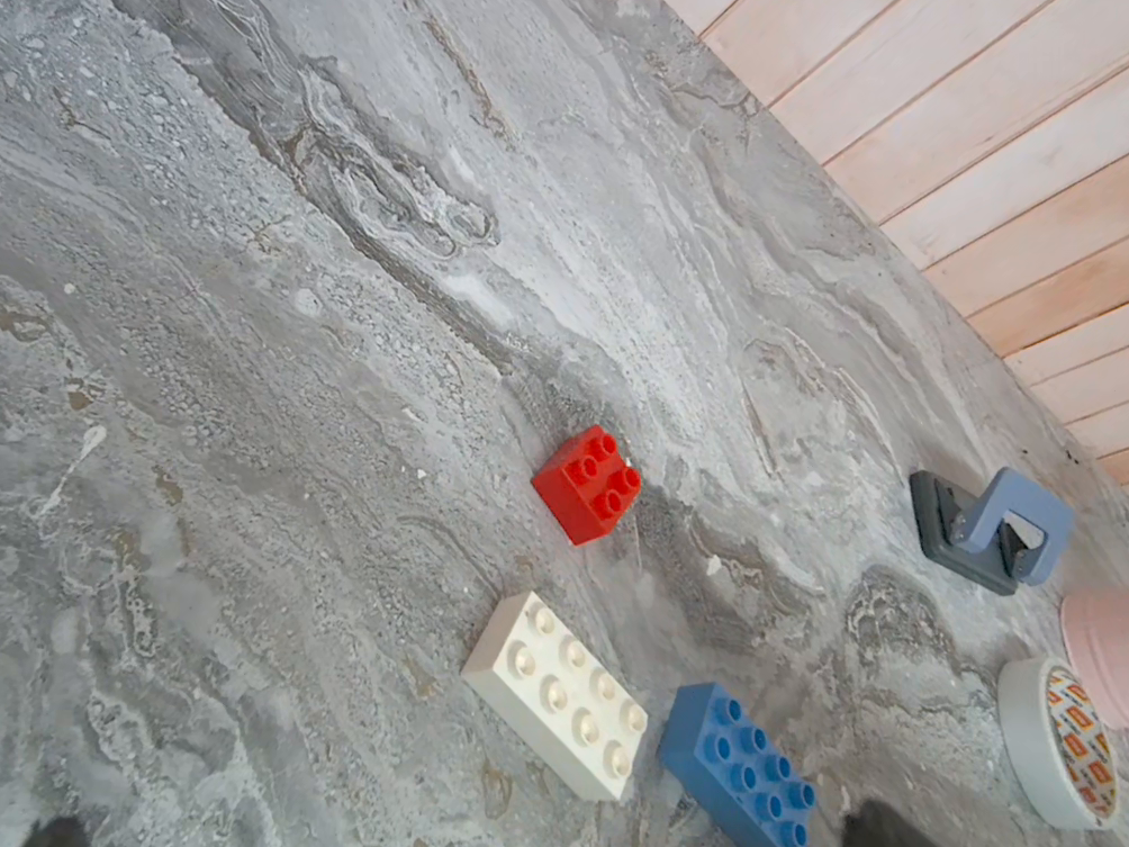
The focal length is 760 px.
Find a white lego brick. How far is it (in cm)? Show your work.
Position in the image: (536, 673)
Opposite edges: (522, 738), (599, 663)
Apparent span = √((599 − 522)² + (738 − 663)²) = 107 px
Physical span ≈ 3.5 cm
Distance from the camera = focal length × physical span / apparent span = 760 × 3.5 / 107 = 24.9 cm
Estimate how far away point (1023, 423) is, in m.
0.648
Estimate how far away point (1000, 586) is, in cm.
49.8
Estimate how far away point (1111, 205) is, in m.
0.571
